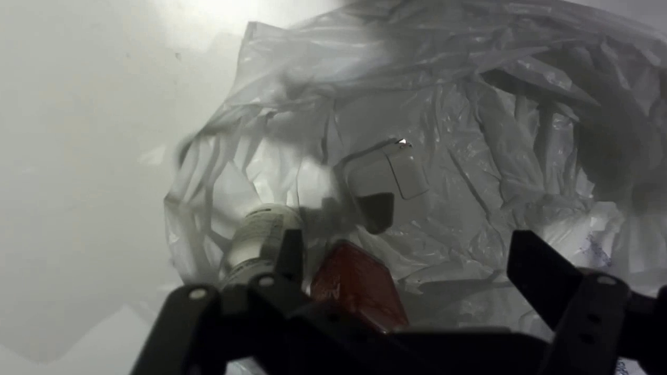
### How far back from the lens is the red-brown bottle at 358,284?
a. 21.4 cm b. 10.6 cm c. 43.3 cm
a

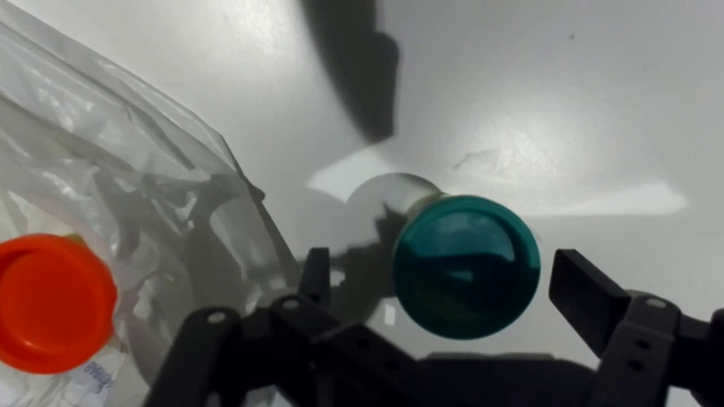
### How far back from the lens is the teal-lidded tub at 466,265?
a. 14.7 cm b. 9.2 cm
a

